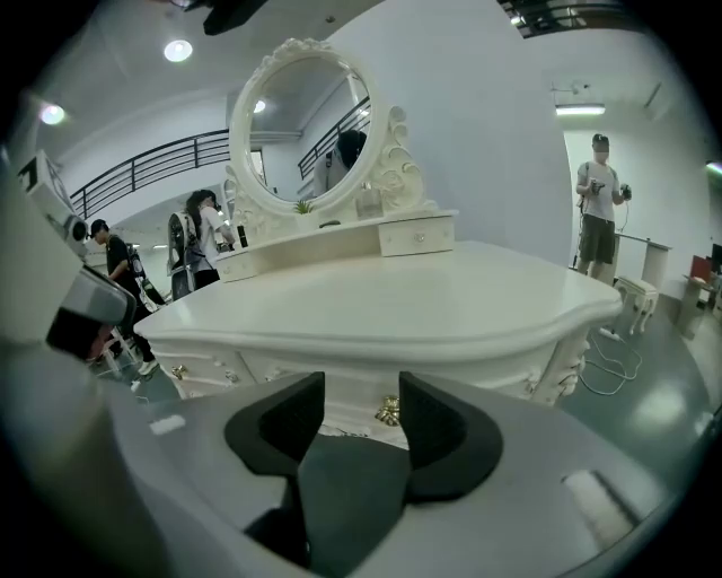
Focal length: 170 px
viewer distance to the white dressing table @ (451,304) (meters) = 0.15
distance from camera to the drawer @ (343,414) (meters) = 0.19
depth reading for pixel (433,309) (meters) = 0.14
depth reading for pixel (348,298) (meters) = 0.20
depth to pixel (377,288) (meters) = 0.22
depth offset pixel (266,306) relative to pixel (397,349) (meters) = 0.11
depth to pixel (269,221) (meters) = 0.51
